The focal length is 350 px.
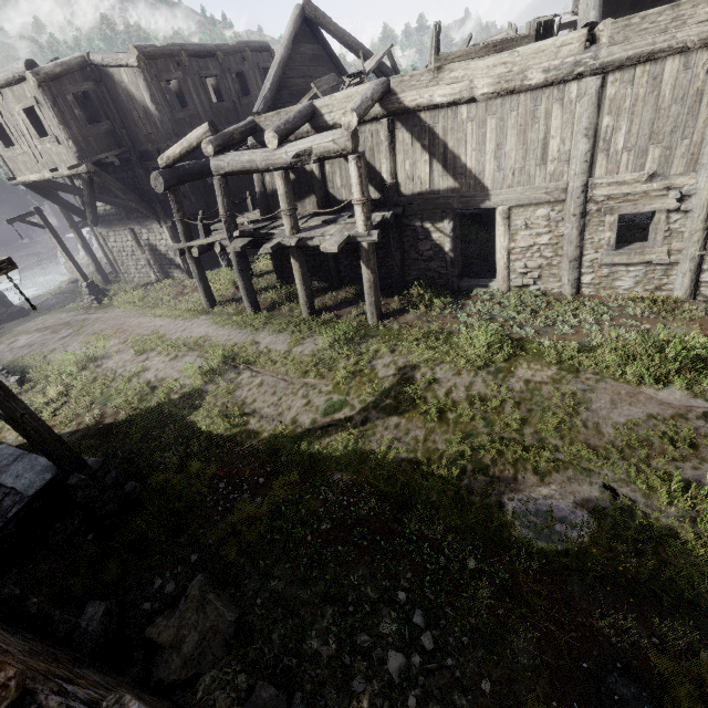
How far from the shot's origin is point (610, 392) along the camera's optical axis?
6.90 m

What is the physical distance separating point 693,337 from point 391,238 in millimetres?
7984

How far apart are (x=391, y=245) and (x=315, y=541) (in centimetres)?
892

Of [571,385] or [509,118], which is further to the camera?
[509,118]

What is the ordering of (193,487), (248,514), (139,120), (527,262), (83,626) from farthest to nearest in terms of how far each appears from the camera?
(139,120) → (527,262) → (193,487) → (248,514) → (83,626)

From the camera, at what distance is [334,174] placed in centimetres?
1102

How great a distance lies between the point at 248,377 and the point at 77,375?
6.50 m

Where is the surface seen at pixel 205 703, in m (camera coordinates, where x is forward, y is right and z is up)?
(4.45, -1.87, -4.39)

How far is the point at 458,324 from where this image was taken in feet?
32.3

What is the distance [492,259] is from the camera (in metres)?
12.4

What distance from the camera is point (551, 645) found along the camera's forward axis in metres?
4.32

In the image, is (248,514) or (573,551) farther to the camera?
(248,514)

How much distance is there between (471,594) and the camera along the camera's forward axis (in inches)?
192

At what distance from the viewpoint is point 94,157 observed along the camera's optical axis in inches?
522

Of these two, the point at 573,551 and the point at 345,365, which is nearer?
the point at 573,551

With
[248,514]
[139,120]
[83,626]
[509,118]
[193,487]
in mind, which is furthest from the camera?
[139,120]

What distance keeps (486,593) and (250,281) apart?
10681 mm

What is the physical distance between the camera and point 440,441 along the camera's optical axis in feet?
22.0

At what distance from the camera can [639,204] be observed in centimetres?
835

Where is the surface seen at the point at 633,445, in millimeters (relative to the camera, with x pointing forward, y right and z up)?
(5945, 4691, -1533)

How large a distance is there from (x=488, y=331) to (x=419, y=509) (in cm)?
466

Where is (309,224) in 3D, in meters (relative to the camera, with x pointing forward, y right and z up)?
(10.93, -1.38, 4.01)

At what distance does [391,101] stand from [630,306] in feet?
26.8
